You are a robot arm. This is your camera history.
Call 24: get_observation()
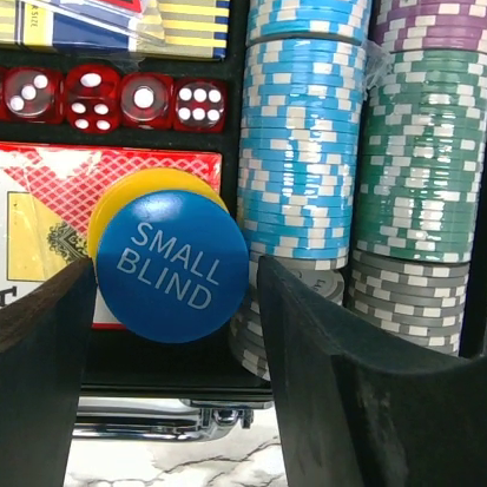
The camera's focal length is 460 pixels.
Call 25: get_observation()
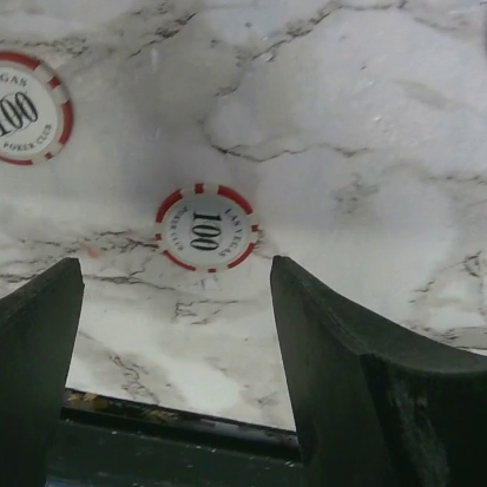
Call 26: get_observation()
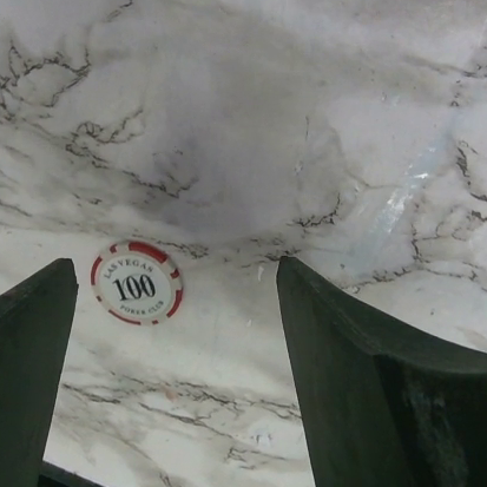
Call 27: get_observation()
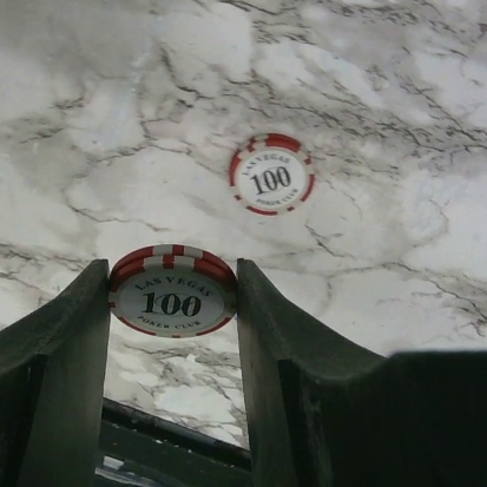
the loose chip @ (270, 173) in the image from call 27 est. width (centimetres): 3.9
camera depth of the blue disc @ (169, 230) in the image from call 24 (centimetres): 13.7
